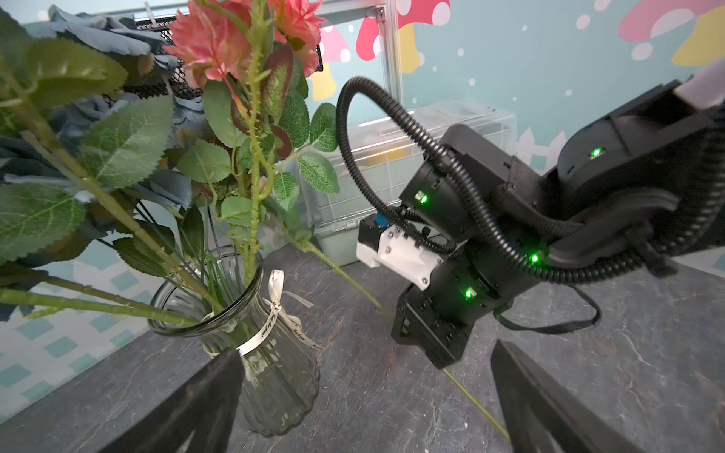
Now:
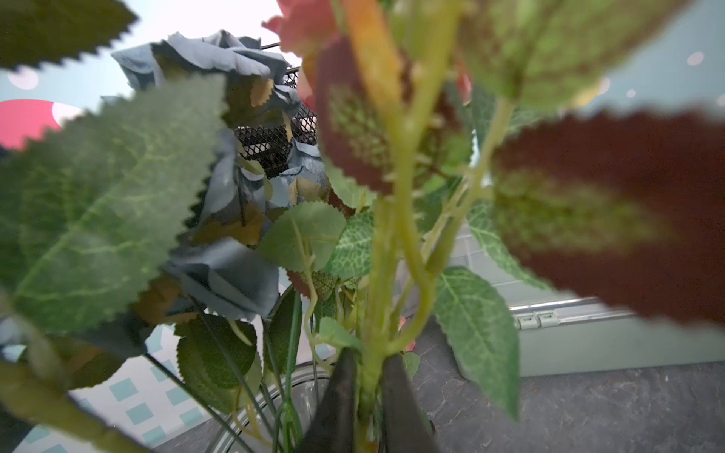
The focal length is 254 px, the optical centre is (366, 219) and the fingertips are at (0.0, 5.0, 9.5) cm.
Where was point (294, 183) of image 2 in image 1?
[179, 131]
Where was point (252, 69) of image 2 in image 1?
[140, 51]
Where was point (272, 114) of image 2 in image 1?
[153, 75]
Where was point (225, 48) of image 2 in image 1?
[111, 31]
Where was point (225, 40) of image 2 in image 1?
[110, 23]
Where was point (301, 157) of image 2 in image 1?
[182, 109]
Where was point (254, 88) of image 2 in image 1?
[140, 61]
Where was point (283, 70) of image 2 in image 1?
[158, 45]
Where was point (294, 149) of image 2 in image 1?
[175, 103]
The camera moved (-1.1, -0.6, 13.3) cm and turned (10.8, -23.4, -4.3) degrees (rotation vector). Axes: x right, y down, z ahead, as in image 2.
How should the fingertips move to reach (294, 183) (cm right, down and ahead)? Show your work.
Match in image 1: (179, 131)
Lens distortion: small, but non-square pixels can throw off triangulation
Estimated depth ≈ 21.0 cm
Right of the camera ≈ -5.9 cm
Down from the camera ≈ -2.8 cm
Offset = (right, down, depth) - fingertips = (-5.9, -2.8, 21.0) - (0.0, 5.0, 9.5) = (-5.9, -7.8, 11.5) cm
Would closing now pinch that exact spot? no
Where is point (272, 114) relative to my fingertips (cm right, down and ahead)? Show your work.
Match in image 1: (153, 75)
Lens distortion: small, but non-square pixels can throw off triangulation
Estimated depth ≈ 18.2 cm
Right of the camera ≈ -6.7 cm
Down from the camera ≈ -7.1 cm
Offset = (right, down, depth) - fingertips = (-6.7, -7.1, 18.2) - (0.0, 5.0, 9.5) = (-6.7, -12.1, 8.7) cm
Would closing now pinch that exact spot? no
